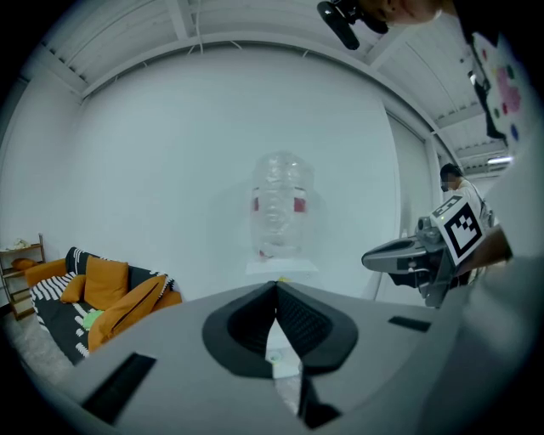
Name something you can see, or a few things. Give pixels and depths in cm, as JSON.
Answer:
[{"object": "bottle", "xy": [280, 204], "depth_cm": 49.5}]

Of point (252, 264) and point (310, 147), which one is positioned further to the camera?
point (310, 147)

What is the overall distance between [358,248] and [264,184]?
0.84 metres

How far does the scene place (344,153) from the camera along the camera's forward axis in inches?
32.25

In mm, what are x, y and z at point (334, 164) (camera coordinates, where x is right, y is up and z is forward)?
(430, 377, 808)

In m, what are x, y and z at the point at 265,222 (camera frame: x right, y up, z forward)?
(-0.028, -0.016, 0.498)

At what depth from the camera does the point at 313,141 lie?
2.567ft

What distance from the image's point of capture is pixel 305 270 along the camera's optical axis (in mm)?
477

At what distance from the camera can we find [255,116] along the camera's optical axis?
723mm

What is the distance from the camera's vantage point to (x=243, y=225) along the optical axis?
0.73 m

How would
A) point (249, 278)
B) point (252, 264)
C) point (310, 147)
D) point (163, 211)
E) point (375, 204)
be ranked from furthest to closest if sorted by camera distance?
point (375, 204), point (310, 147), point (163, 211), point (252, 264), point (249, 278)

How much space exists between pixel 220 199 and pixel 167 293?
0.70 metres

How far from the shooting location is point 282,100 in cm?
74.5

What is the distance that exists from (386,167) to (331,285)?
112.3 centimetres

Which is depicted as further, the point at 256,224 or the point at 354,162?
the point at 354,162

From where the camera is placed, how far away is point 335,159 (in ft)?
2.65

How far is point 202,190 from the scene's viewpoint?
2.267ft

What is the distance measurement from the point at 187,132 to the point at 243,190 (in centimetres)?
57.8
